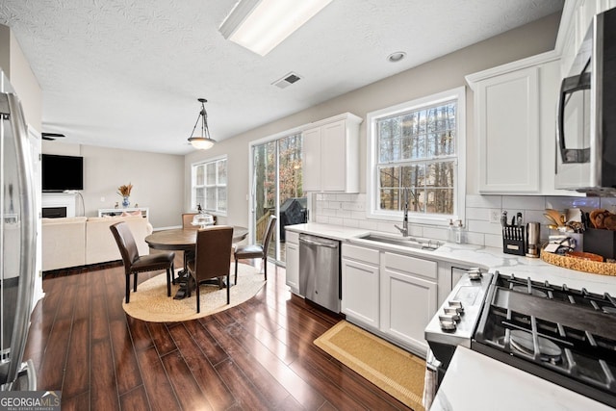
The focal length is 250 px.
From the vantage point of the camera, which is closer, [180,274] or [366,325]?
[366,325]

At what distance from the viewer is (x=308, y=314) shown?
2736 mm

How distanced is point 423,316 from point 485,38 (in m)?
2.40

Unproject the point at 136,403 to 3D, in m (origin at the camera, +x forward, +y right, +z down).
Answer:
(1.60, -1.11, 1.28)

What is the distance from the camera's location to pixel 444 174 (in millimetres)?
2514

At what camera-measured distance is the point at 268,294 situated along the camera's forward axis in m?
3.26

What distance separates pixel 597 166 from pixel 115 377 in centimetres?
279

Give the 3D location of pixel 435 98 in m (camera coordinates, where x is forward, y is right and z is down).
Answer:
(2.44, 1.26, -1.05)

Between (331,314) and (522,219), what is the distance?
6.39 feet

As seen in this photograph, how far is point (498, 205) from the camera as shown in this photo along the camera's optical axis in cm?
209

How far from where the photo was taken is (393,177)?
114 inches

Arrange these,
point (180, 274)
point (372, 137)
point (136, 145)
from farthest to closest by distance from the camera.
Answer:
point (136, 145) > point (180, 274) > point (372, 137)

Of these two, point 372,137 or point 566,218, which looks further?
point 372,137

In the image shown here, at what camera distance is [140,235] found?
4.71 metres

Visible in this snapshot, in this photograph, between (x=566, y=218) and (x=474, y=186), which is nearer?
(x=566, y=218)

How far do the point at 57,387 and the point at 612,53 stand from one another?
124 inches

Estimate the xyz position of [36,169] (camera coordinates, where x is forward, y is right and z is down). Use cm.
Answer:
(284, -312, -41)

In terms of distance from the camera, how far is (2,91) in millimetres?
871

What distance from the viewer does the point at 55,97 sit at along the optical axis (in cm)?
347

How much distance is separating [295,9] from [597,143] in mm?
1872

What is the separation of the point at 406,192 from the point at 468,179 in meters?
0.63

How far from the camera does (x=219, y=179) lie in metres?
6.66

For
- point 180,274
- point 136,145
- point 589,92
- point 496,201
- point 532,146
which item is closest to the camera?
point 589,92
